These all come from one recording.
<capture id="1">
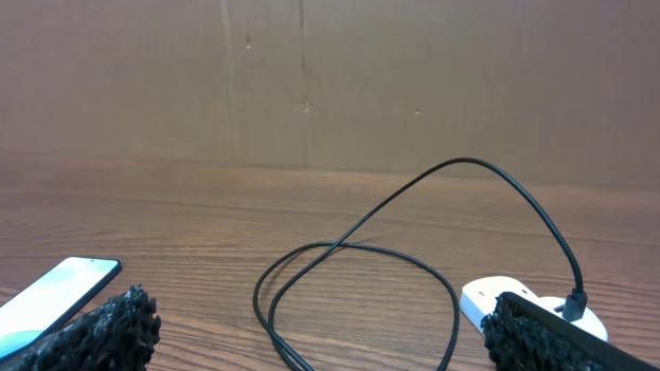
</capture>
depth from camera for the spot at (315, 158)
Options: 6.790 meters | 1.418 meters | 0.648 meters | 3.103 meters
0.648 meters
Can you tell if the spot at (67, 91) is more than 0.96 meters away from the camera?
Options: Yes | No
No
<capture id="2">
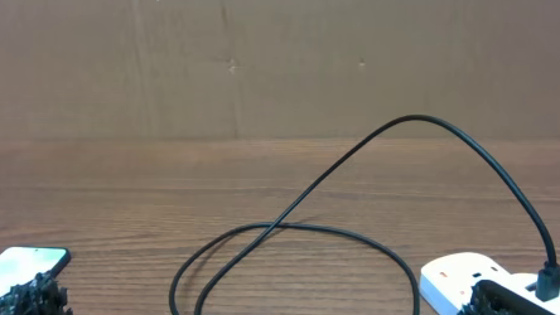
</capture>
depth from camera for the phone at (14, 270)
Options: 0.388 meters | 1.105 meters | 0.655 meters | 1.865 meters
0.388 meters
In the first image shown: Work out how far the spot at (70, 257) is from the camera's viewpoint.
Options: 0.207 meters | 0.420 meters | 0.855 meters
0.420 meters
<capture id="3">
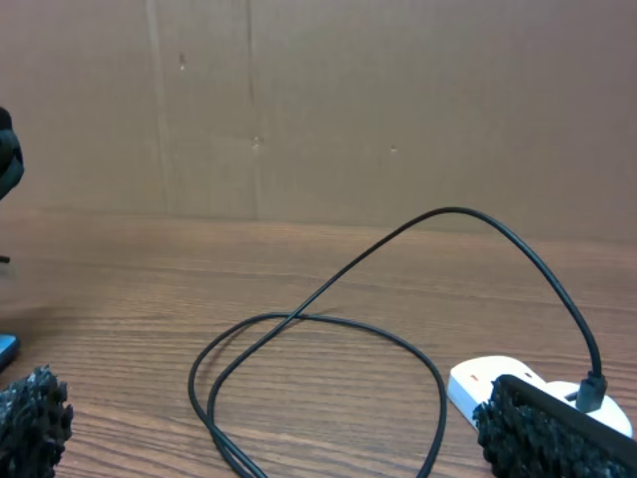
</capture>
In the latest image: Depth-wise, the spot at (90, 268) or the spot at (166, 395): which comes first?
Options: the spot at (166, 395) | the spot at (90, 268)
the spot at (166, 395)
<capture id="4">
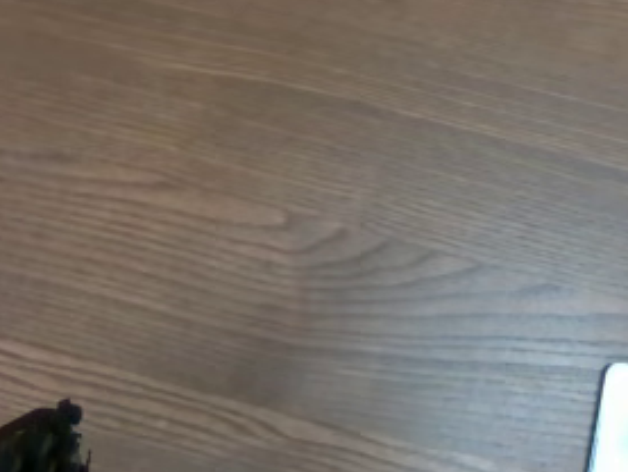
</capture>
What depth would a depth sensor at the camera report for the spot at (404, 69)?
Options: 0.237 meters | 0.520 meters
0.520 meters
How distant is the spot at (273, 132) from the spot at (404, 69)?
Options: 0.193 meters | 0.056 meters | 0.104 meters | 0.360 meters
0.104 meters
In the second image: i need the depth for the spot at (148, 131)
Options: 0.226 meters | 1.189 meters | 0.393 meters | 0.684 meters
0.684 meters
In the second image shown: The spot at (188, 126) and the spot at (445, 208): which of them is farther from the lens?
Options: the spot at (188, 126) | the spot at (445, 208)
the spot at (188, 126)
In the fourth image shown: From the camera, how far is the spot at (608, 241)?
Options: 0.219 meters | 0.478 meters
0.478 meters
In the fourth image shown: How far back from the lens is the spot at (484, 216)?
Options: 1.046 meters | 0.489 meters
0.489 meters
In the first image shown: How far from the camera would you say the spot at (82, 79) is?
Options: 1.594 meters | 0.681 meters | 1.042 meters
0.681 meters
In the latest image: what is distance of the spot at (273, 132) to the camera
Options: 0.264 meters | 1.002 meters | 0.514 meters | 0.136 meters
0.514 meters
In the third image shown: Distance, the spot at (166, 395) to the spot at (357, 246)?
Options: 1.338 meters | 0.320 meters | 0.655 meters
0.320 meters
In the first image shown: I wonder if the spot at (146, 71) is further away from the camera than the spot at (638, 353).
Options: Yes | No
Yes
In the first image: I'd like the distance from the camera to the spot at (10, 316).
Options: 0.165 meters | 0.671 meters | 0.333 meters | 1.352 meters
0.333 meters
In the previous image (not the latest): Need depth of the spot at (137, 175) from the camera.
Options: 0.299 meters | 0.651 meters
0.651 meters
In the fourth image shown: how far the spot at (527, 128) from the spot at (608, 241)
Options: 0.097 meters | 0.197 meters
0.097 meters
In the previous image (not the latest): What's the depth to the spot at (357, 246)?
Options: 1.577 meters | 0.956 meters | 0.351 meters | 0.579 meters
0.579 meters
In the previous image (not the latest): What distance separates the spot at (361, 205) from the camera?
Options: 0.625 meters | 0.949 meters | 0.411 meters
0.625 meters
